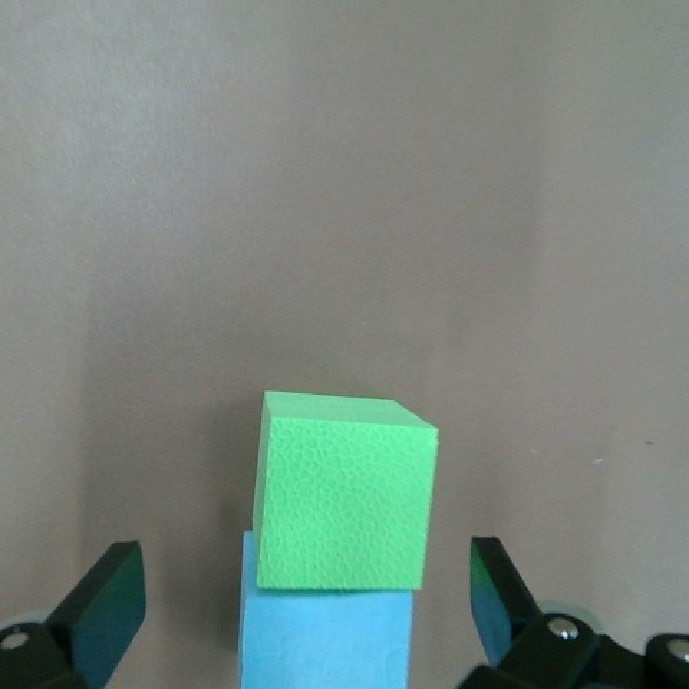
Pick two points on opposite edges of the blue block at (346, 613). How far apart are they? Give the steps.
True size ≈ 5.7 cm
Endpoints: (242, 609), (411, 616)
Size in the image = √((411 - 242)² + (616 - 609)²) = 169 px
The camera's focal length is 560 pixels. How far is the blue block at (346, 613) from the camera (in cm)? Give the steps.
Depth = focal length × true size / size in the image = 560 × 5.7 / 169 = 18.9 cm
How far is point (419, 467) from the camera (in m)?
0.18
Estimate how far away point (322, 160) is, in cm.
24.2
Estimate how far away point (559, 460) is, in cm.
27.5
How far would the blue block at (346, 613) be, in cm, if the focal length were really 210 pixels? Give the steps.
Depth = focal length × true size / size in the image = 210 × 5.7 / 169 = 7.1 cm
